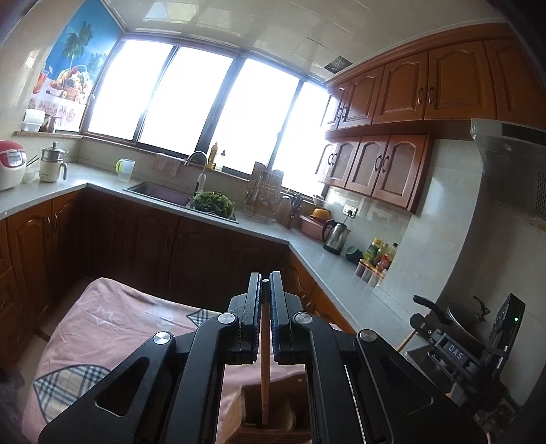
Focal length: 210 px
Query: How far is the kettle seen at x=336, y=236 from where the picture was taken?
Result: 147.5cm
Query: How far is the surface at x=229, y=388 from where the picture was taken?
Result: 32.7cm
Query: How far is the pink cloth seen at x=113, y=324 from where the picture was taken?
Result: 34.4cm
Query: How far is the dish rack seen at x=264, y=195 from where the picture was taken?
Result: 165.3cm
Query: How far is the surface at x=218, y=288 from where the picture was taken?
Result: 139.0cm
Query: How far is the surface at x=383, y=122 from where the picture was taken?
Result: 94.8cm
